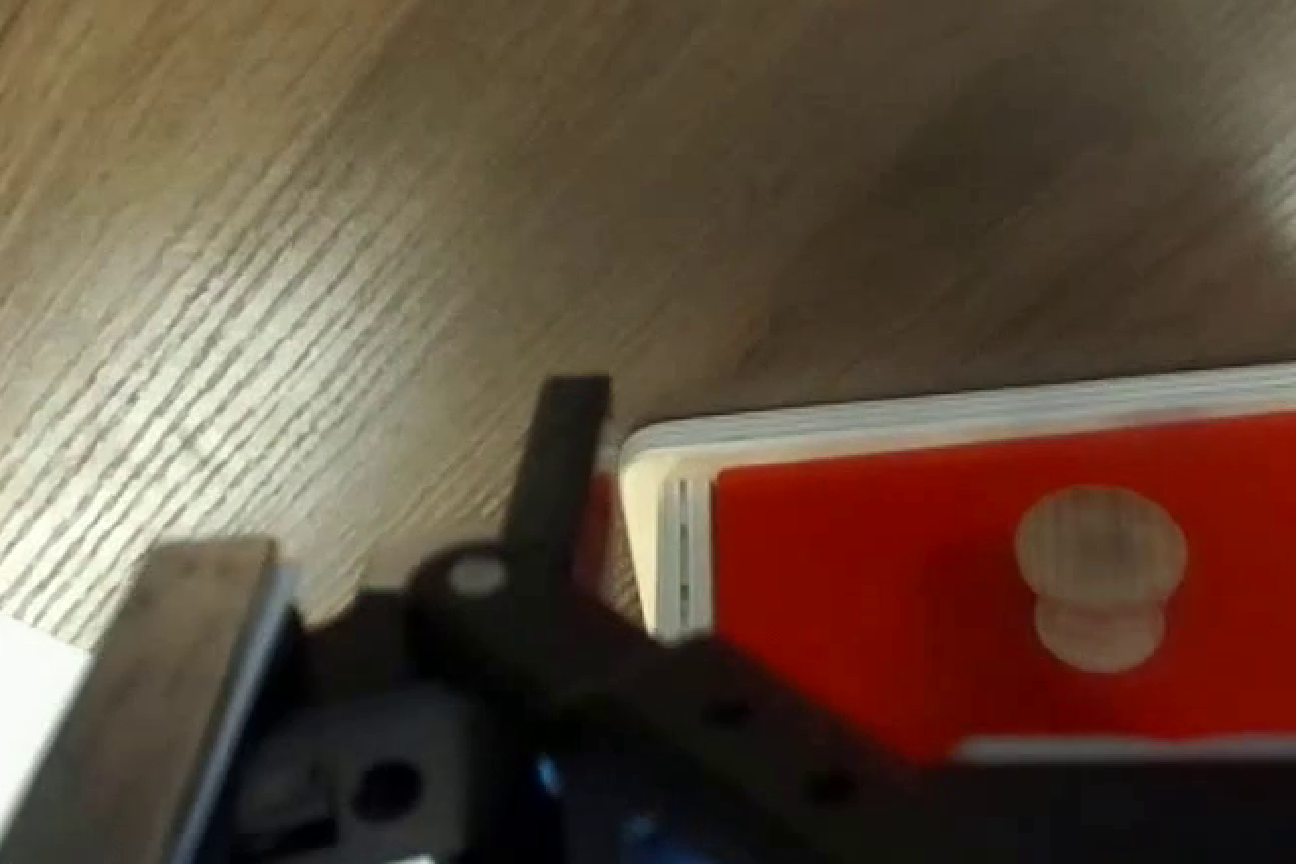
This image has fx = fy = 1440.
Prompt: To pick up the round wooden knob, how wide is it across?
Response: 2.4 centimetres

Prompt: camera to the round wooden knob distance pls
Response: 22.3 centimetres

